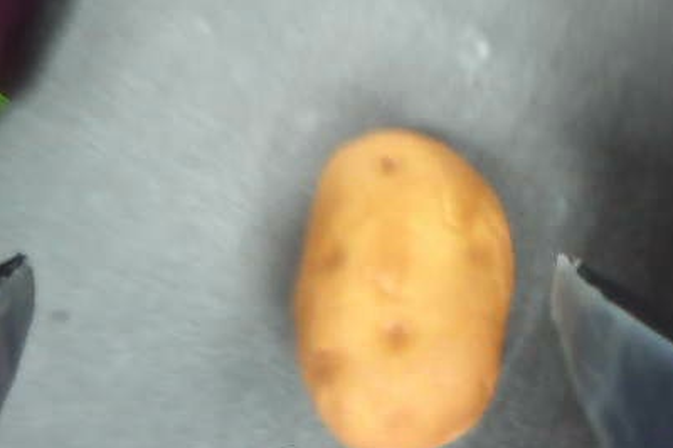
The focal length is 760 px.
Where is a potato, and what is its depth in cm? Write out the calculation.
Location: (408, 261)
Edges: (299, 277), (507, 312)
Size in pixels = √((507 − 299)² + (312 − 277)²) = 211 px
Real size ≈ 5.8 cm
Distance = focal length × real size / size in pixels = 760 × 5.8 / 211 = 20.9 cm
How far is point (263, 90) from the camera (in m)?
0.273
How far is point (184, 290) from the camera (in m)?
0.251
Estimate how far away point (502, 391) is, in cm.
24.1
